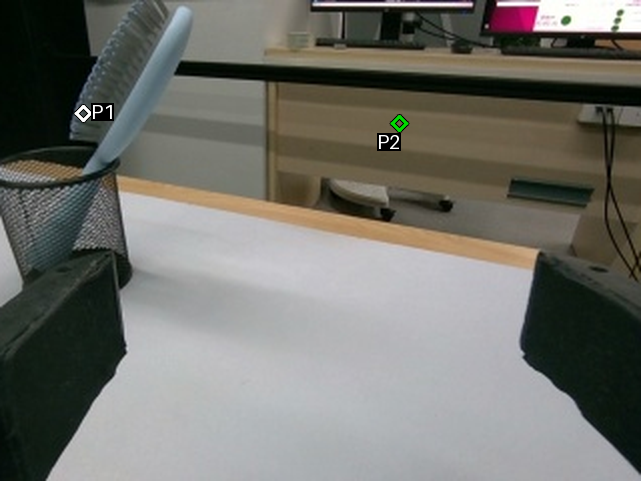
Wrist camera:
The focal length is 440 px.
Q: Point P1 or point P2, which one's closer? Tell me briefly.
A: It looks like point P1 is nearer.
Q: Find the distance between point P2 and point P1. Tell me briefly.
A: Close to 1.24 meters.
